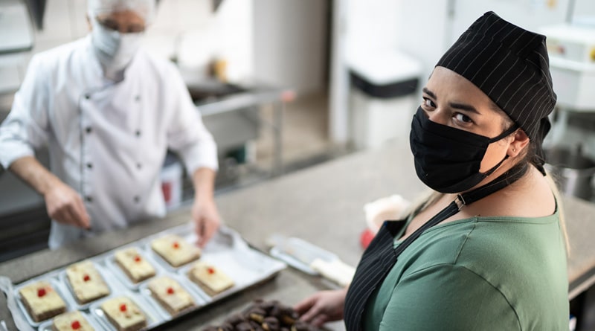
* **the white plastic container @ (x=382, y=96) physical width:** 42 cm
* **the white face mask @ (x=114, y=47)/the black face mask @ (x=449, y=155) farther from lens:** the white face mask
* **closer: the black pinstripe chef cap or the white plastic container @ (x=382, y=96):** the black pinstripe chef cap
